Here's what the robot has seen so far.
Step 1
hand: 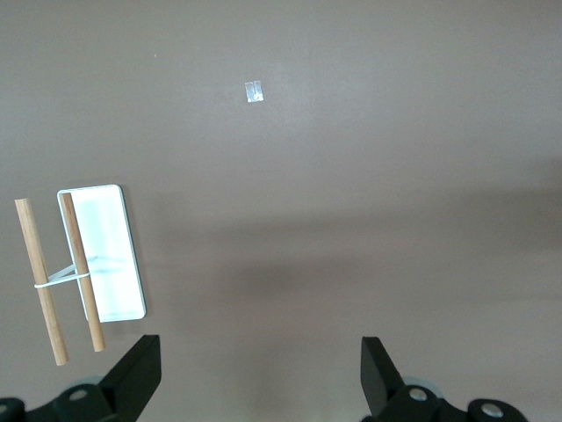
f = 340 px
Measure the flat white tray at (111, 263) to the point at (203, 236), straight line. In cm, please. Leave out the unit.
16.8

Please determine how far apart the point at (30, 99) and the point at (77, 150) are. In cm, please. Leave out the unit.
10.5

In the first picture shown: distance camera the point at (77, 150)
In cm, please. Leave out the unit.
55.6

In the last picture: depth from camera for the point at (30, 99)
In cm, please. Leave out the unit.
54.2

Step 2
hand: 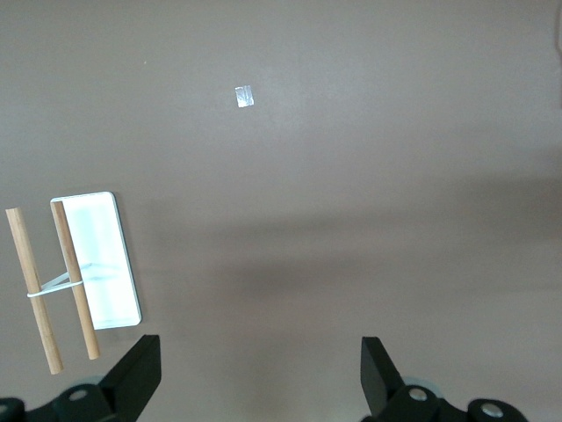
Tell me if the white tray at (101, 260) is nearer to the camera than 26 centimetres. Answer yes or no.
no

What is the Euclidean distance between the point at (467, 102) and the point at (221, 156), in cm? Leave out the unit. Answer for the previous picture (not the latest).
40.0

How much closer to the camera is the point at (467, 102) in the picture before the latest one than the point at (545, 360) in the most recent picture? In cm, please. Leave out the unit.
8.3

